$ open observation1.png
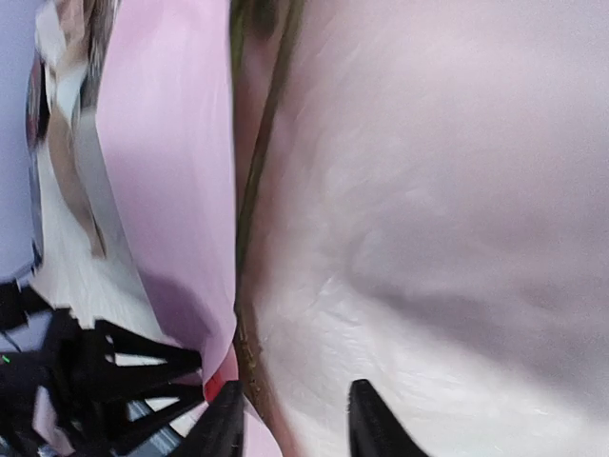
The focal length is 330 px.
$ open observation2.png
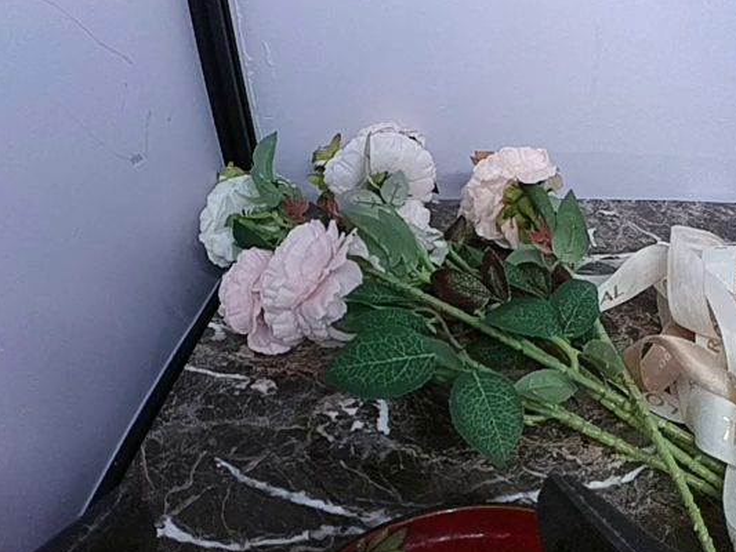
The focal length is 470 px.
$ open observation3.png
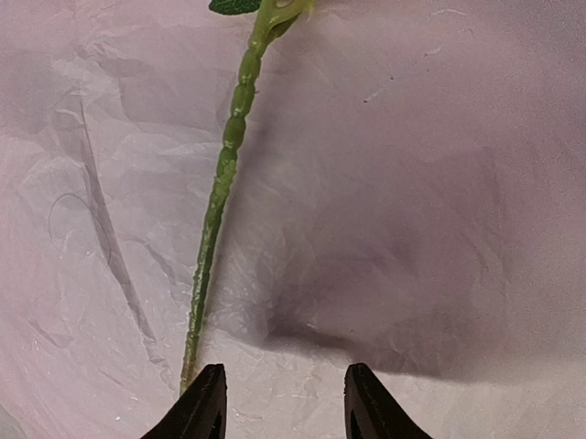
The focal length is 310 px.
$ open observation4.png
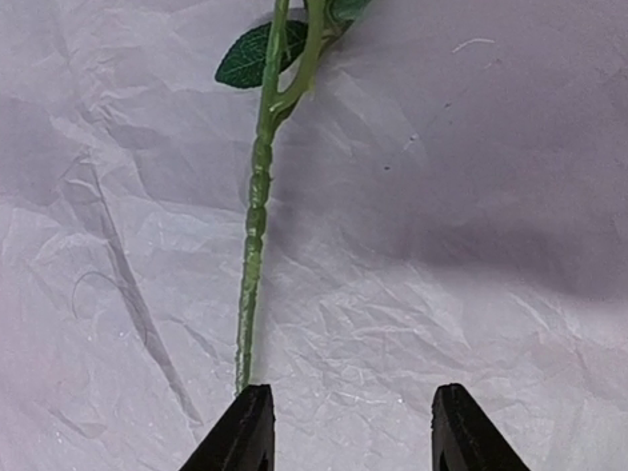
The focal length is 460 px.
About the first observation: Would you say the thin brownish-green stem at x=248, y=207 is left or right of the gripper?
left

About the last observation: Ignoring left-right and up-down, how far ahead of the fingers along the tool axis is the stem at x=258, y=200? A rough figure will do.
6 centimetres

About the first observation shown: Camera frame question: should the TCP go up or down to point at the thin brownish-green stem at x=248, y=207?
up

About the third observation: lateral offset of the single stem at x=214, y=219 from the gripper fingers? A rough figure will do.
2 centimetres to the left

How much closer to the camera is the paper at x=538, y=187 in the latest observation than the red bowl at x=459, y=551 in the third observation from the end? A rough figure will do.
4 centimetres

